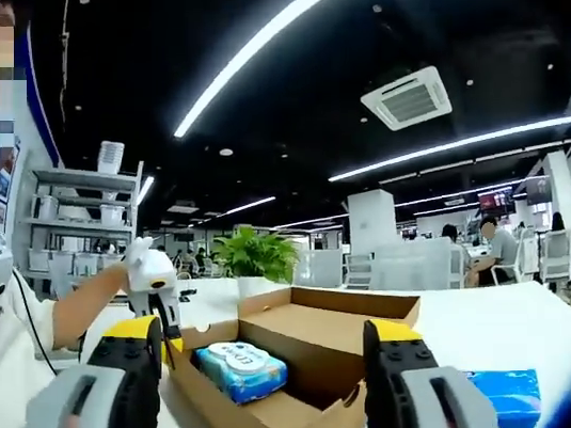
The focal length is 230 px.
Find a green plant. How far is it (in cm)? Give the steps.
Location: (250, 254)
Edges: (216, 248), (297, 259)
Span in the image = sqrt((297 - 216)^2 + (259 - 248)^2) = 82 px
True span ≈ 34.6 cm
Distance = focal length * true span / span in the image = 230 * 34.6 / 82 = 97.0 cm
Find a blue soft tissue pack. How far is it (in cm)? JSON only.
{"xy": [244, 371], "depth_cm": 24.9}
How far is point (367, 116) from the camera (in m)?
2.392
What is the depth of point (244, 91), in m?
2.217
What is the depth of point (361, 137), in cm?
284.8
